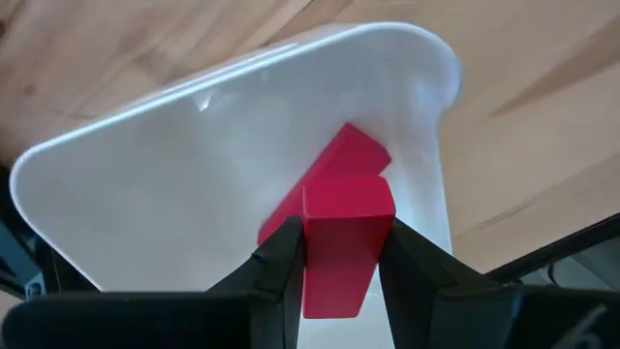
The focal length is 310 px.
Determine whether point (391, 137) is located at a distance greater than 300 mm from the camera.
No
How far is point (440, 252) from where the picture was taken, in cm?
7.8 cm
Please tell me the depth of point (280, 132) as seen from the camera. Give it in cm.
17.9 cm
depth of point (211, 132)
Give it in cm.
17.7 cm
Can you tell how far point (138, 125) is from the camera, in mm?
174 mm
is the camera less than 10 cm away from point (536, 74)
No
